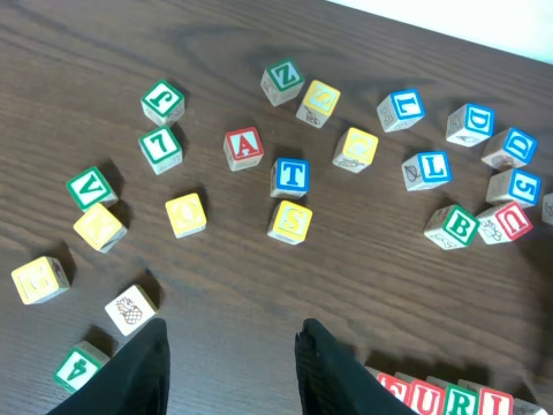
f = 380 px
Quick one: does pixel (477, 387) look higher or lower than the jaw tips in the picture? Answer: lower
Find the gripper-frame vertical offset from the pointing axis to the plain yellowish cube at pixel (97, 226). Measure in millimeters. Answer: 82 millimeters down
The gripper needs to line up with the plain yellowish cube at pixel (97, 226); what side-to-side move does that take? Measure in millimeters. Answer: 112 millimeters left
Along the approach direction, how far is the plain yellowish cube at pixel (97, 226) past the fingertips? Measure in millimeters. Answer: roughly 207 millimeters
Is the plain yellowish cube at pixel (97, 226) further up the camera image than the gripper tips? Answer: yes
